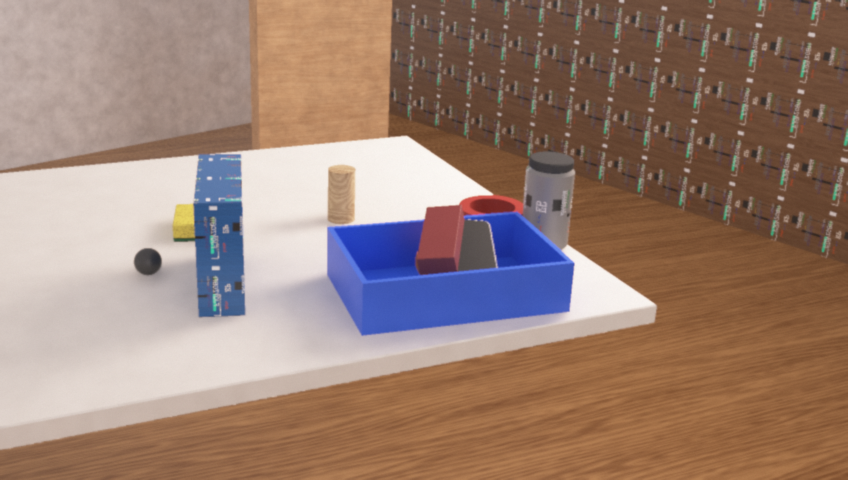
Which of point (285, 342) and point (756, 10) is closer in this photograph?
point (285, 342)

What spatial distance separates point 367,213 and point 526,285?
444 millimetres

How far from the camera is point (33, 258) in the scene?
4.894 feet

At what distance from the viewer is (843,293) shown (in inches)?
149.41

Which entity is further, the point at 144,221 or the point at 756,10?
the point at 756,10

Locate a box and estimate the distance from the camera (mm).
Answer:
[219, 235], 1299 mm

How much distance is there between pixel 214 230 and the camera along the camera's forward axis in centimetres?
129.5

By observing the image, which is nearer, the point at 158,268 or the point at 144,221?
the point at 158,268

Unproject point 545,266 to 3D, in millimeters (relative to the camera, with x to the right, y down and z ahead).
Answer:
(165, 36, 1360)

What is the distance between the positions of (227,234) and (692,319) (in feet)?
8.377

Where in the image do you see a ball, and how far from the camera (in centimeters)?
[147,261], 143.1 centimeters

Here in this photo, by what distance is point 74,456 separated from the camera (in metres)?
2.632

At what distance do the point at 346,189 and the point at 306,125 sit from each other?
2.307 meters

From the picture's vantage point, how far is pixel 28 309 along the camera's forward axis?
133.9cm

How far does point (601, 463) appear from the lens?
8.868 ft

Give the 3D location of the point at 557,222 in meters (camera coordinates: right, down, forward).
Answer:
(0.209, -0.027, 1.569)

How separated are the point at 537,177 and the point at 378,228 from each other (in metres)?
0.264

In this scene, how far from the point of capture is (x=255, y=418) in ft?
9.301

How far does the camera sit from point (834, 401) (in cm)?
305.6
